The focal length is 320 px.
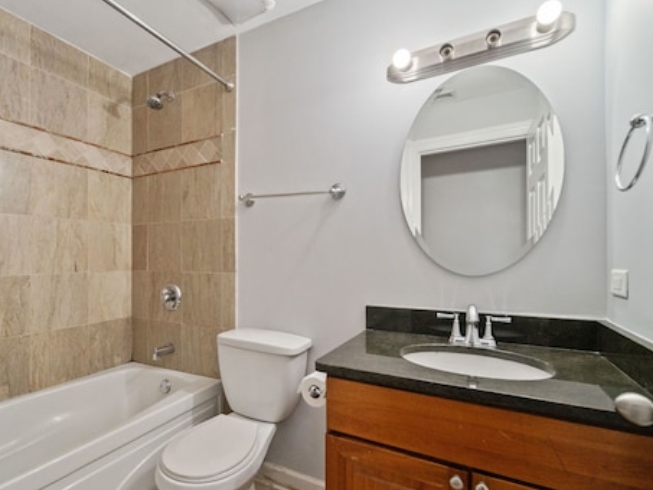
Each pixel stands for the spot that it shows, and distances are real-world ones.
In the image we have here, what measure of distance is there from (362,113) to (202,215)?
1.04m

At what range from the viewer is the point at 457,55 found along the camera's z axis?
1.42 metres

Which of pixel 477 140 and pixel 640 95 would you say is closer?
pixel 640 95

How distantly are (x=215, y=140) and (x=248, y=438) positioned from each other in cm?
157

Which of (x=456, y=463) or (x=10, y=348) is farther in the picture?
(x=10, y=348)

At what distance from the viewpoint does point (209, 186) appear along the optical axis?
6.11ft

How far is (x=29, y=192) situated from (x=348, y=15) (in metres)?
1.87

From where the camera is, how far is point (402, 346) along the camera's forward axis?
1.22m

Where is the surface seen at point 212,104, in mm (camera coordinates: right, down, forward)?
(-691, -820, 1885)

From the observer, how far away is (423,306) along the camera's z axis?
4.67 ft

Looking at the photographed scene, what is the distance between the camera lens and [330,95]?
1.63 meters

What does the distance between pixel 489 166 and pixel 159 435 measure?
6.05 feet

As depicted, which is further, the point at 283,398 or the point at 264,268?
the point at 264,268

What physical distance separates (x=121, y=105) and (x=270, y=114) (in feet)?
3.79

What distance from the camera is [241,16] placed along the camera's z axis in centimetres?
168

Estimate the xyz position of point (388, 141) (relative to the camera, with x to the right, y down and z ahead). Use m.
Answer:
(0.25, -0.45, 1.52)

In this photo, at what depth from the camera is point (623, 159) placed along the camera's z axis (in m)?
1.12

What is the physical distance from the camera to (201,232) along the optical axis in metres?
1.87

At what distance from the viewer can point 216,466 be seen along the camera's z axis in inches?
43.1

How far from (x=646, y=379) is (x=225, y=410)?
1.75 m

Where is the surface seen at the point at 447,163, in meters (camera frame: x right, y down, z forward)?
(0.47, -0.33, 1.44)

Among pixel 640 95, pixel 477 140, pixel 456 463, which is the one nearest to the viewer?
pixel 456 463

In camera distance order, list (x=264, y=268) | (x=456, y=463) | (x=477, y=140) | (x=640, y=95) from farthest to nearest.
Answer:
(x=264, y=268) → (x=477, y=140) → (x=640, y=95) → (x=456, y=463)
